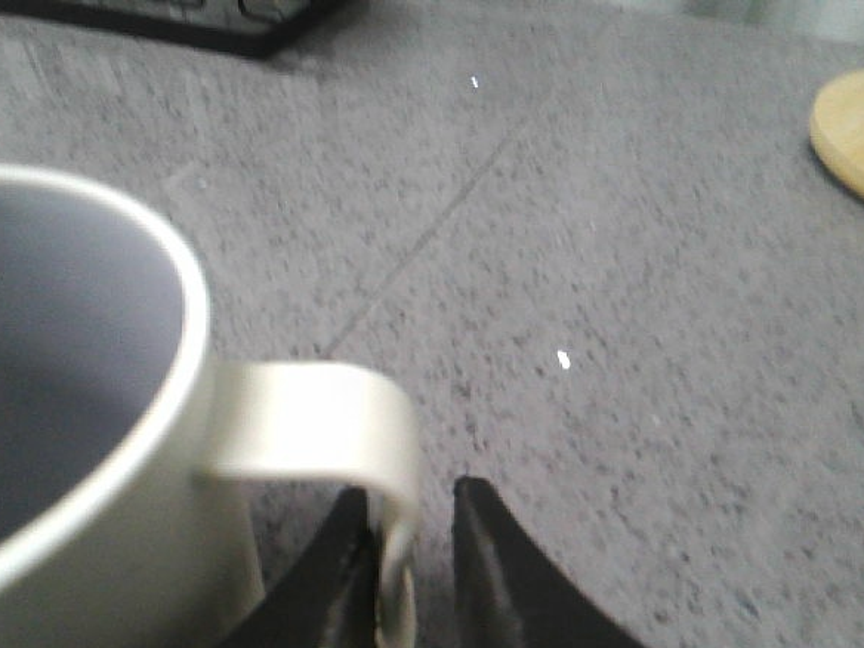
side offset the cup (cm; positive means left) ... 5.8
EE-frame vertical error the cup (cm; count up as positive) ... 0.7
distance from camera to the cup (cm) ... 13.1
